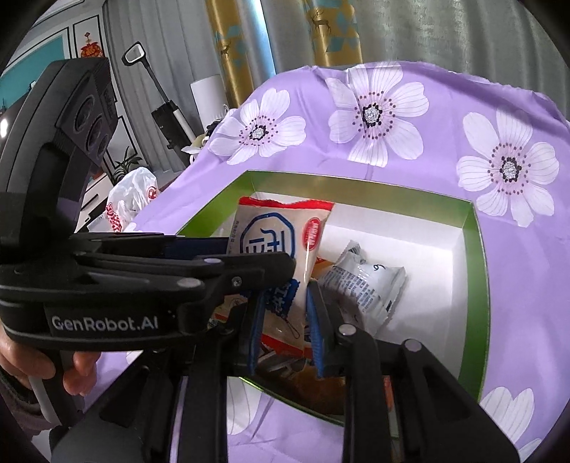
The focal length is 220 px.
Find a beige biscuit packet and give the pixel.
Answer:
(274,242)

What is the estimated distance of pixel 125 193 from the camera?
1.970 ft

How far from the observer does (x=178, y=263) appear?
0.072 meters

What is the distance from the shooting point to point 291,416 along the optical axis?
0.120 metres

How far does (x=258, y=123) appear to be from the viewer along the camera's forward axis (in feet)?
1.686

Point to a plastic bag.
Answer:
(132, 196)

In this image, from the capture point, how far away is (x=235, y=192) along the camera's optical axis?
261 millimetres

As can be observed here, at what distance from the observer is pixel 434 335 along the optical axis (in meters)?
0.140

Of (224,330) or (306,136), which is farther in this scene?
(306,136)

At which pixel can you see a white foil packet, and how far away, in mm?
(363, 281), 150 mm

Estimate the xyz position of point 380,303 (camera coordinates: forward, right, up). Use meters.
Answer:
(0.148, 0.071, -0.054)

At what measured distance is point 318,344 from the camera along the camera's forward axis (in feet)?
0.241

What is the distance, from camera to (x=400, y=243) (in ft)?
0.727

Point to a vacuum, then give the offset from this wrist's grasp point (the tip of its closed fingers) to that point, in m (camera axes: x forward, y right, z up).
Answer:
[167,114], offset (0.844, -0.670, 0.706)

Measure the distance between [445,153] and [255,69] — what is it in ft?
2.860

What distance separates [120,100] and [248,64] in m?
1.695

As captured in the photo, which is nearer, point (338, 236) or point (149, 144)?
point (338, 236)

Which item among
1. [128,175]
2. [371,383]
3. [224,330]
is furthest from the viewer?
[128,175]

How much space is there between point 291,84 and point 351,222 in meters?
0.401

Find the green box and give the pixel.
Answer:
[474,267]

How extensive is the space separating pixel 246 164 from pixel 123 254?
0.372 metres

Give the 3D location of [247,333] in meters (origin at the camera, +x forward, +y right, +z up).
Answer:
(0.075, -0.015, -0.038)
